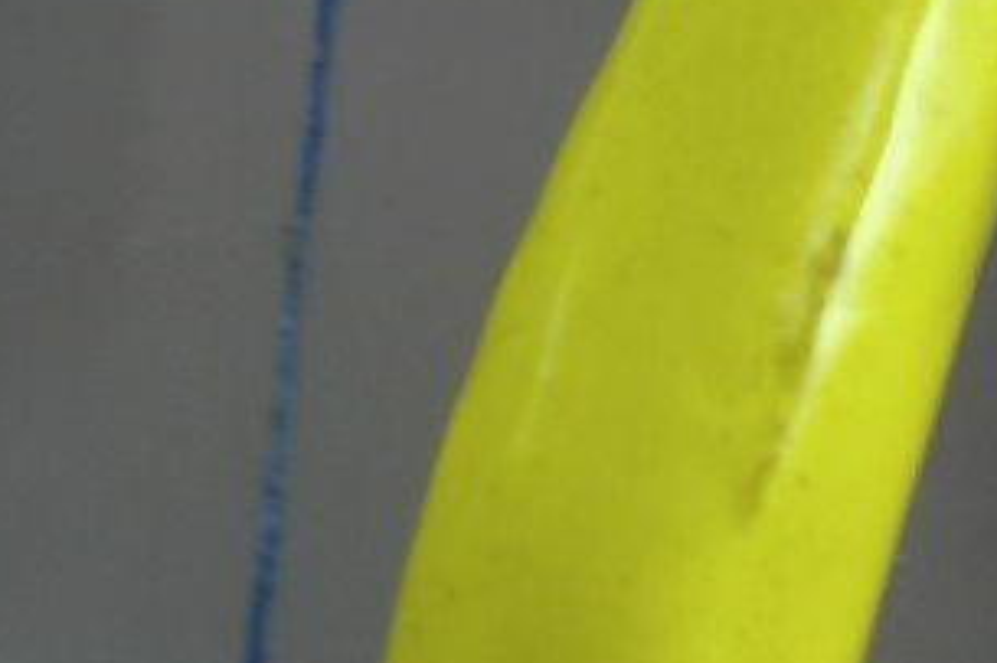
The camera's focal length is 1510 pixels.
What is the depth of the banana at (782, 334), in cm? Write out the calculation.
True span ≈ 3.7 cm
Edges: (514, 256), (944, 382)
Span in the image = sqrt((944 - 514)^2 + (382 - 256)^2) = 448 px
Distance from the camera = focal length * true span / span in the image = 1510 * 3.7 / 448 = 12.5 cm
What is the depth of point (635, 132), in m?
0.127
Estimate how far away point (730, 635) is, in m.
0.113
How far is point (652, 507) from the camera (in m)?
0.115
